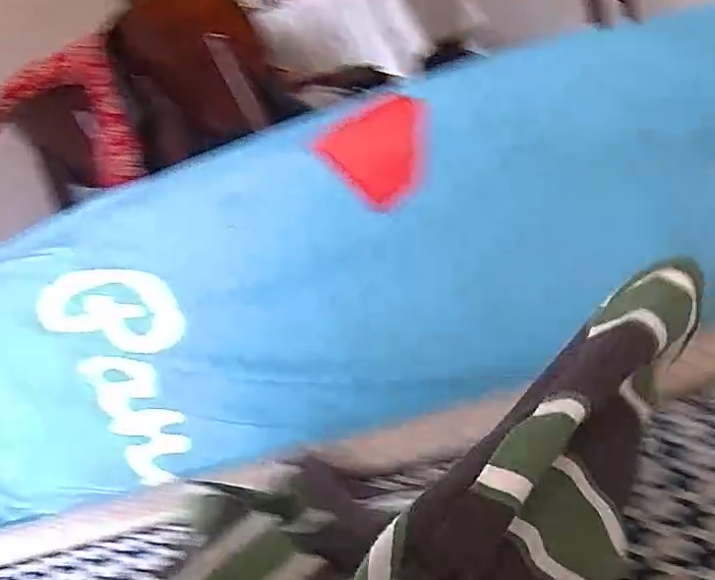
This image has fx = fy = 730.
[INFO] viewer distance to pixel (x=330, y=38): 71.0 in.
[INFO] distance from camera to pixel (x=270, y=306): 15.5 in.
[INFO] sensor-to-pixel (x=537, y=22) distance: 145.4 in.
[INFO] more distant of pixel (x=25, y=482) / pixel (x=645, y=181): Pixel (x=25, y=482).
